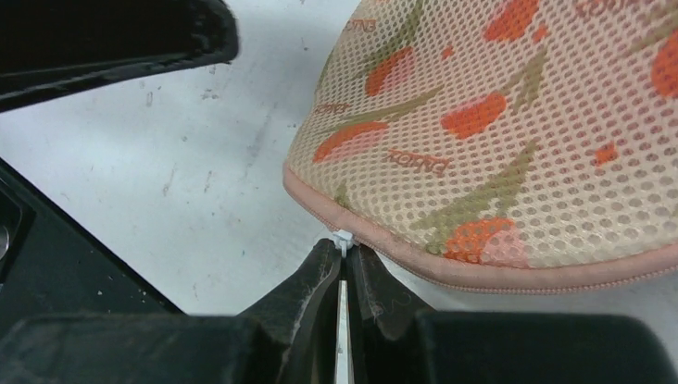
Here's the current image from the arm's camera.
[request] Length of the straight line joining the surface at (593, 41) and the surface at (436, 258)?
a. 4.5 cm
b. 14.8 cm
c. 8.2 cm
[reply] c
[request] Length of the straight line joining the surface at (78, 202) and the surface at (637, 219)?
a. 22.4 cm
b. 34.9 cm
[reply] b
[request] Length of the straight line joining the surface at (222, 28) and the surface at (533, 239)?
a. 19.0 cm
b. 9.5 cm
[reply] b
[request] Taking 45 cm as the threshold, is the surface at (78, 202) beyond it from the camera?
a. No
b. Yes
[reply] a
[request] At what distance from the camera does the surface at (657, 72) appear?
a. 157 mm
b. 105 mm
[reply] b
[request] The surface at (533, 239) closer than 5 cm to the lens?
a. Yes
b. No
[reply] b
